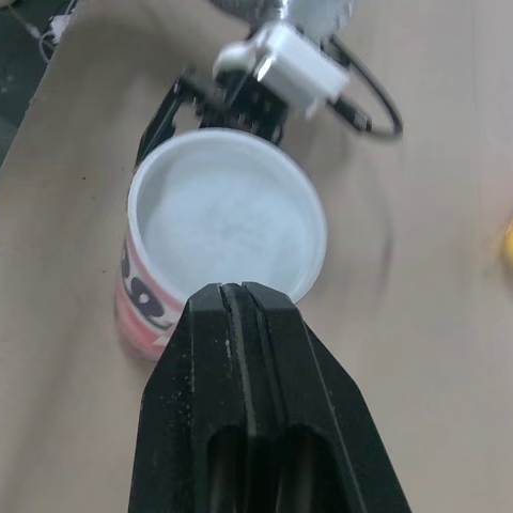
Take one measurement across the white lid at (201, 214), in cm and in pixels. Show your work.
Physical size ~ 7.0 cm
Edge pixels: (128, 214), (324, 216)
Size in pixels = sqrt((324 - 128)**2 + (216 - 214)**2) = 196 px
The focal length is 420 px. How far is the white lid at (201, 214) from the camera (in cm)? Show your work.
Distance from the camera = focal length * physical size / size in pixels = 420 * 7.0 / 196 = 15.0 cm
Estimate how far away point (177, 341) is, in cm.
7.3
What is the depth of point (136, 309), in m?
0.177
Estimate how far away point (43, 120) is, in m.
0.287
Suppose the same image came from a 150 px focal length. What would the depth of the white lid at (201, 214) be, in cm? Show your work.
Distance from the camera = focal length * physical size / size in pixels = 150 * 7.0 / 196 = 5.4 cm
